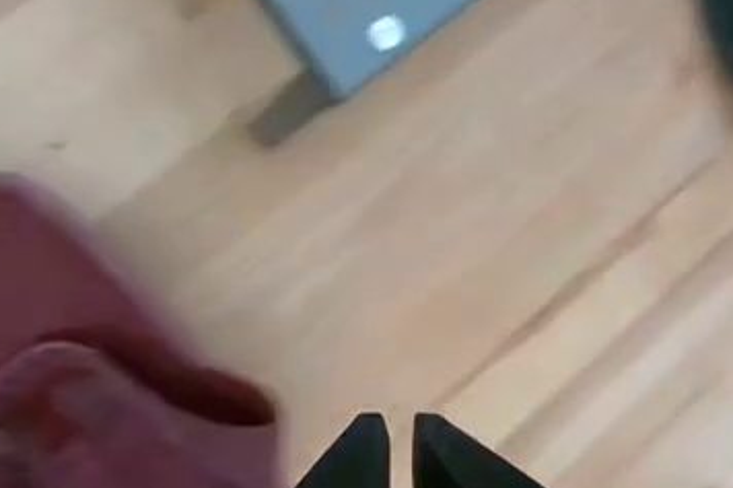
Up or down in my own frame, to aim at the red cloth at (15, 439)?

down

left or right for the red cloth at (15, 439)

left

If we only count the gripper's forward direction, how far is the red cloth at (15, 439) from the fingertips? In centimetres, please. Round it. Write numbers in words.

sixteen centimetres

